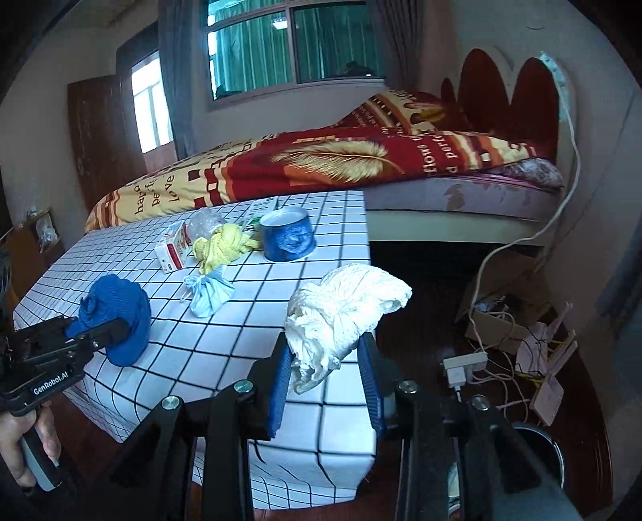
Between the spot at (452, 160) and the pale blue knotted bag at (208, 295), which is further from where the shot was taken? Answer in a sentence.
Answer:
The more distant is the spot at (452, 160).
Is the crumpled white tissue at (345, 312) or the spot at (492, 333) the nearer one? Tell me briefly.
Answer:
The crumpled white tissue at (345, 312).
which is nearer, the spot at (318, 91) or the spot at (189, 192)
Answer in a sentence.
Answer:
The spot at (189, 192) is nearer the lens.
Tell me which of the spot at (458, 141) and the spot at (483, 103) is more distant from the lens. Answer in a sentence.
Answer:
The spot at (483, 103) is the farther one.
How far into the scene is the power strip at (465, 370), counting from the camera? Answer in a sentence.
Answer:
That's 55.0 centimeters.
please estimate depth for the bed at (461, 192)
Answer in a sentence.
Answer:
The bed at (461, 192) sits about 55.7 centimeters away.
